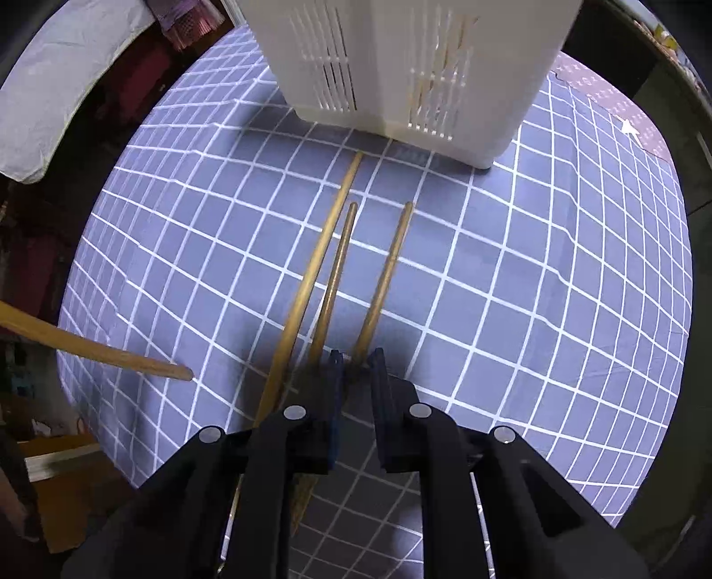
Between the chopstick at (387, 267) and the holder at (400, 67), the one more in the foreground is the holder.
Between the spot at pixel (238, 453) and the spot at pixel (407, 177), the one more in the foreground is the spot at pixel (238, 453).
Between the spot at pixel (441, 426) and the spot at pixel (276, 150), the one more in the foreground is the spot at pixel (441, 426).
Between the spot at pixel (349, 422) and the spot at pixel (369, 139), the one more in the foreground is the spot at pixel (349, 422).
The distance between the lens and the spot at pixel (389, 93) is 10.7 centimeters.
Going straight from the chopstick at (387, 267) to the holder at (400, 67) covers 9.7 centimeters.
The actual distance between the spot at pixel (276, 150) and the spot at pixel (238, 453) is close to 16.7 centimeters.
